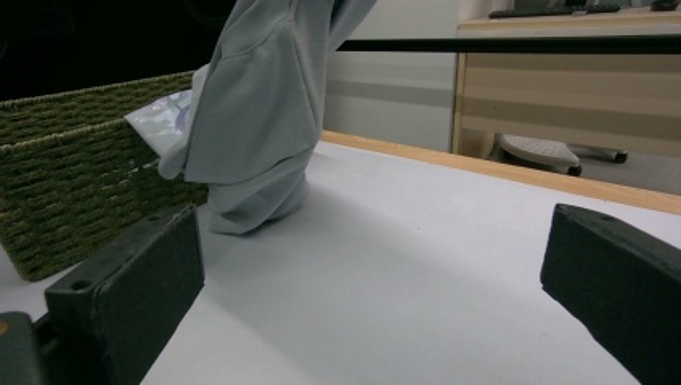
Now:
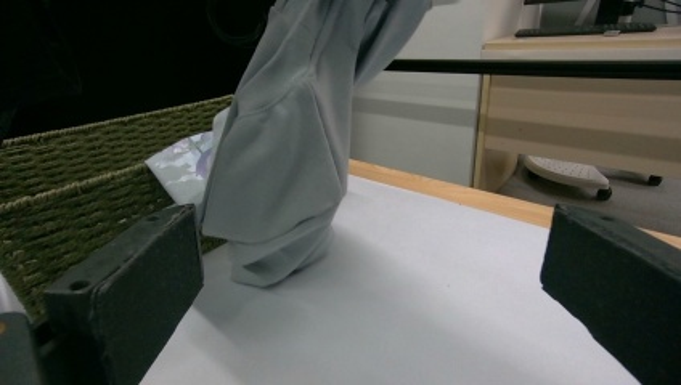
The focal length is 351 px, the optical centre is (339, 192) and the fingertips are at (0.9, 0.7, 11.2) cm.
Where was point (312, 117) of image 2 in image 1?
[291, 60]
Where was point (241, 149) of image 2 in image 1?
[225, 89]
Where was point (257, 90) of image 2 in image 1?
[240, 33]
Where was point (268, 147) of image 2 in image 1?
[250, 87]
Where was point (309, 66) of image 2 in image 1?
[288, 12]
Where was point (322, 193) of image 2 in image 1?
[299, 134]
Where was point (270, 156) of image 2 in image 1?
[252, 96]
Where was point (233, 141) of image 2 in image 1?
[218, 81]
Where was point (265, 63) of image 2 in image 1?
[248, 7]
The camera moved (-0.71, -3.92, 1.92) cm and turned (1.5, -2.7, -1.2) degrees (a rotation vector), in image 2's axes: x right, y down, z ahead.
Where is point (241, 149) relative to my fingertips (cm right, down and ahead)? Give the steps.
In image 1: (225, 89)
Lens distortion: small
With the camera's turn undone = (225, 89) rotated by (-1.5, 2.7, 1.2) degrees = (246, 98)
Disparity in y = 98 - 149 = -51 px
Pixels from centre = 98 - 192 = -94 px
Depth = (focal length * move down - pixels from centre * move ahead) / disparity = (351 * (-3.92) - (-94) * 1.92) / (-51) = (-1375.92 - (-180.48)) / (-51) = -1195.44 / (-51) = 23.4 cm
Right of the camera = (x - centre x) * depth / focal length = (241 - 339) * 23.4 / 351 = -6.5 cm
Down from the camera = (y - centre y) * depth / focal length = (149 - 192) * 23.4 / 351 = -2.9 cm
Offset = (right, down, depth) - fingertips = (-6.5, -2.9, 23.4) - (0.9, 0.7, 11.2) = (-7.4, -3.6, 12.2) cm
Would closing now pinch that exact spot? no
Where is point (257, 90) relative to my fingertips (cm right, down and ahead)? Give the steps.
In image 1: (240, 33)
Lens distortion: small
With the camera's turn undone = (240, 33) rotated by (-1.5, 2.7, 1.2) degrees = (262, 44)
Disparity in y = 44 - 90 = -46 px
Pixels from centre = 44 - 192 = -148 px
Depth = (focal length * move down - pixels from centre * move ahead) / disparity = (351 * (-3.92) - (-148) * 1.92) / (-46) = (-1375.92 - (-284.16)) / (-46) = -1091.76 / (-46) = 23.7 cm
Right of the camera = (x - centre x) * depth / focal length = (257 - 339) * 23.7 / 351 = -5.5 cm
Down from the camera = (y - centre y) * depth / focal length = (90 - 192) * 23.7 / 351 = -6.9 cm
Offset = (right, down, depth) - fingertips = (-5.5, -6.9, 23.7) - (0.9, 0.7, 11.2) = (-6.4, -7.6, 12.5) cm
Would closing now pinch that exact spot? no
